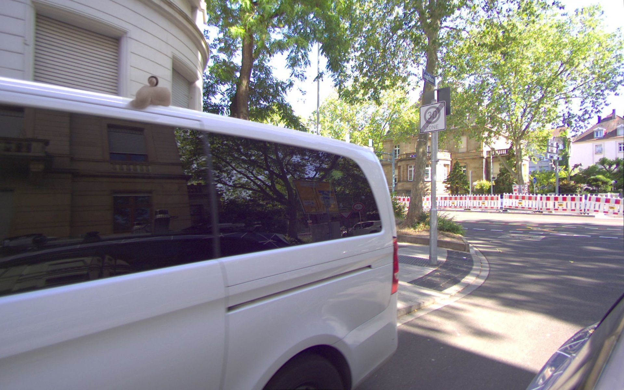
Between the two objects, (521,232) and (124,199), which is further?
(521,232)

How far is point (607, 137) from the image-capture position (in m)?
60.3

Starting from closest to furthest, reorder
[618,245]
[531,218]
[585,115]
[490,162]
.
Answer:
[618,245] < [531,218] < [585,115] < [490,162]

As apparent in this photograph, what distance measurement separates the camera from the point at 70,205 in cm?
105

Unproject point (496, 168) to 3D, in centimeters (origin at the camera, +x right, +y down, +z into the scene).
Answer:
(2580, -295, 4414)

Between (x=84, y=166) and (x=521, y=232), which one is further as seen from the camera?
(x=521, y=232)

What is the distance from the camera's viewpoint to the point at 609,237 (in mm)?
10215

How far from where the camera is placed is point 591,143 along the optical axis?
2451 inches

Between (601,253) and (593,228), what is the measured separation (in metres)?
6.51

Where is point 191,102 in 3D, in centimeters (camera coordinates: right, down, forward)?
(-46, -34, 127)

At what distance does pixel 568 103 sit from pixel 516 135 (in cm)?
524

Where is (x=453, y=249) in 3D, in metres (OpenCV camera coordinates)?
(3.86, 1.49, 8.54)

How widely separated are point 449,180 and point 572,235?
32.4m

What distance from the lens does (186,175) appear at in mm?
1282

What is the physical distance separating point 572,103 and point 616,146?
142ft

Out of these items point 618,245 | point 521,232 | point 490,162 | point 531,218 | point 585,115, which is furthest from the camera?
point 490,162

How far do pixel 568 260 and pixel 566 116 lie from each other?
102 feet

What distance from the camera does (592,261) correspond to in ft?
23.0

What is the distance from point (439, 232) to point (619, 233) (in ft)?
22.9

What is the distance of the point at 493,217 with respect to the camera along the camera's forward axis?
18.2 metres

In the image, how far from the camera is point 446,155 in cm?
4634

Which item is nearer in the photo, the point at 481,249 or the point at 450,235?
the point at 481,249

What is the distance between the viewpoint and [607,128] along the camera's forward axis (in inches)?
2397
